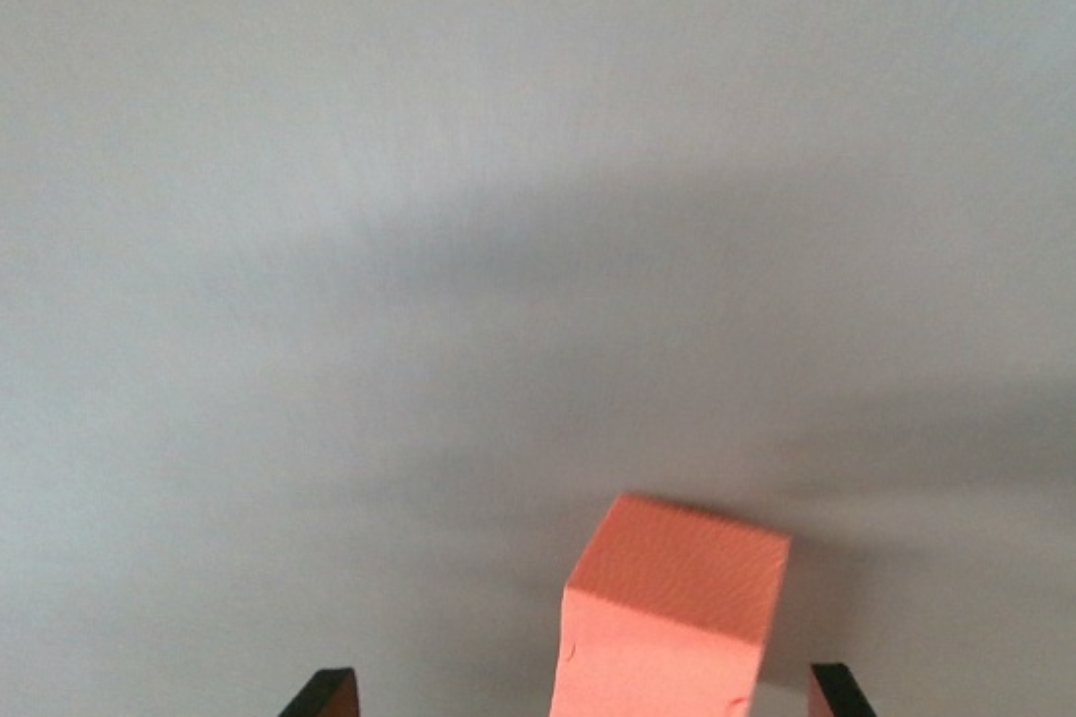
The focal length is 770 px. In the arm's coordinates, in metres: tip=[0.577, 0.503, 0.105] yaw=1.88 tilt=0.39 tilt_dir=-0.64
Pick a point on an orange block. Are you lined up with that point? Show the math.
Orange block: pixel (672, 593)
Where the gripper would land: (652, 562)
Gap right in the picture ≈ 0.008 m
Gap up in the picture ≈ -0.006 m
Picture right, in the arm's axes = (cos(yaw), sin(yaw)) = (cos(1.88), sin(1.88)) = (-0.304, 0.953)
Picture up, in the arm's axes = (-sin(yaw), cos(yaw)) = (-0.953, -0.304)
Move = gap right × picture right + gap up × picture up = 0.008 × (-0.304, 0.953) + (-0.006) × (-0.953, -0.304) = (0.003, 0.009) m
Goal = tip + move = (0.577, 0.503) + (0.003, 0.009) = (0.580, 0.512) m
Length of the move = √(0.003² + 0.009²) = 0.009 m
Lined up (within 0.02 m)? 0.009 < 0.02, so yes
